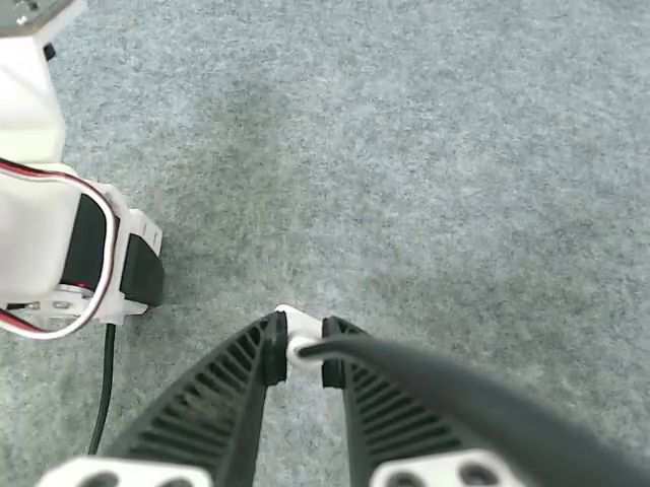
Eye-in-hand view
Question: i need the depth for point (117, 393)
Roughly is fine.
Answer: Around 23 cm.

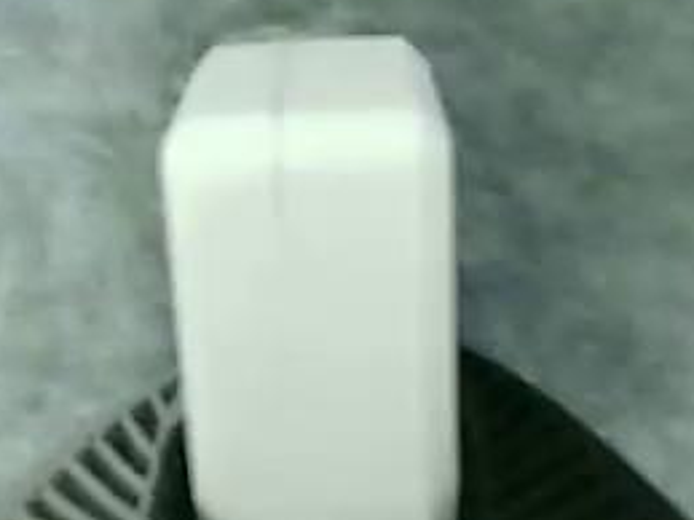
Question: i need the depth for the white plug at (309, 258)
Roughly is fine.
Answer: Around 9 cm.

